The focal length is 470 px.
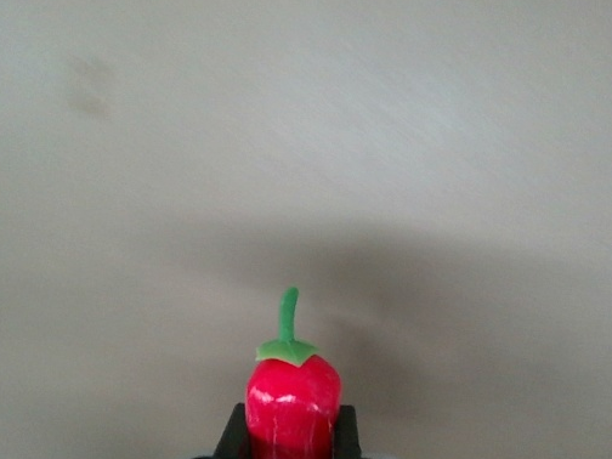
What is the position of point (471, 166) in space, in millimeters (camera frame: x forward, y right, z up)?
(229, 81, 30)

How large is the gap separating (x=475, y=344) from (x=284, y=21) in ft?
0.617

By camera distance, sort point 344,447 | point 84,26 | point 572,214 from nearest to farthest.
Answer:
point 344,447 < point 572,214 < point 84,26

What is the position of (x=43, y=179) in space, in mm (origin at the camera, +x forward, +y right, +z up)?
(262, -143, 27)

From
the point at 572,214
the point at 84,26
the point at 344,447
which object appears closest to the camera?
the point at 344,447

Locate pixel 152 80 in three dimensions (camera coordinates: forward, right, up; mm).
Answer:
(247, -78, 76)

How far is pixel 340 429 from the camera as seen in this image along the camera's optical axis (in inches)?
5.47

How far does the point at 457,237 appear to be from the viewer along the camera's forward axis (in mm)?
233

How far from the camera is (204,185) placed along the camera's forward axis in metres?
0.249

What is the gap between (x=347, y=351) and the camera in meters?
0.248

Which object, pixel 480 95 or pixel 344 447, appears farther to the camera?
pixel 480 95

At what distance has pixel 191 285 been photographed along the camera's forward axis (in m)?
0.256

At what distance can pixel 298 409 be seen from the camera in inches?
5.40

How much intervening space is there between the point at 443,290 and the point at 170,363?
6.11 inches

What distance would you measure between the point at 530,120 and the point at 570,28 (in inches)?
1.73

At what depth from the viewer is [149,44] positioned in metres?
0.245

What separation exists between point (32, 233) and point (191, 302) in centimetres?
9.8

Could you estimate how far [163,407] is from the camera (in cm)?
26.7

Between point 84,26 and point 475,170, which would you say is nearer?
point 475,170

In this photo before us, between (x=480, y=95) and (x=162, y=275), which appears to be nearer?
(x=480, y=95)

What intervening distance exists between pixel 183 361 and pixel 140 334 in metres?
0.029

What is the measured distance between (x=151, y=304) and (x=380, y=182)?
141 millimetres

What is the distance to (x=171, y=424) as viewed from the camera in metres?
0.267
